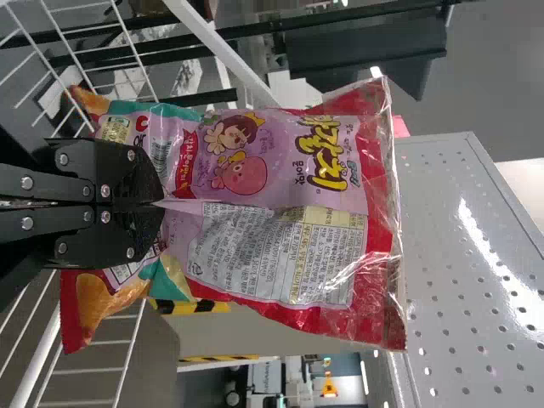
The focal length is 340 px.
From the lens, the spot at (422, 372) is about 0.283 m away.
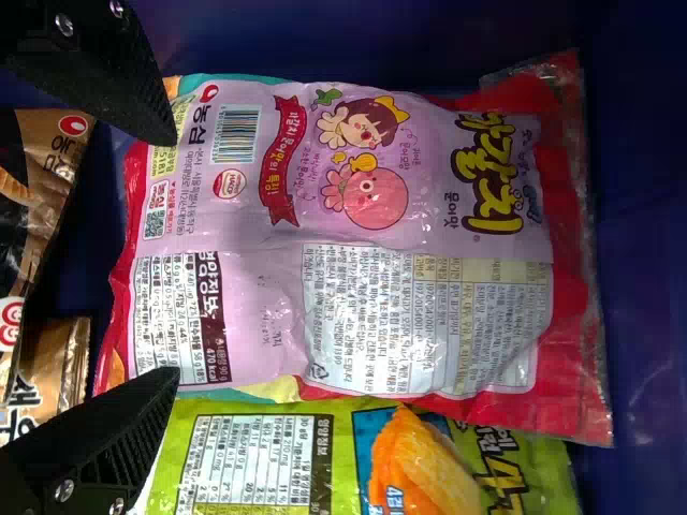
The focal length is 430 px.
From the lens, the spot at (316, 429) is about 0.185 m away.
